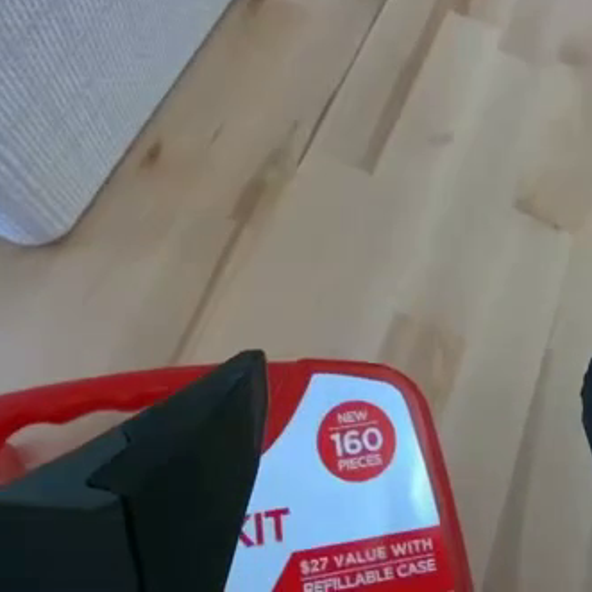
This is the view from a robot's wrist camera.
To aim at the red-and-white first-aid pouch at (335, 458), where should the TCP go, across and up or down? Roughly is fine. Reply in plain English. Needs 3 cm to the left and 9 cm down to point at the red-and-white first-aid pouch at (335, 458).
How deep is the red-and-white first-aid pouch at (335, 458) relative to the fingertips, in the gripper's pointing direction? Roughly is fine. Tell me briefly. 9 cm ahead.
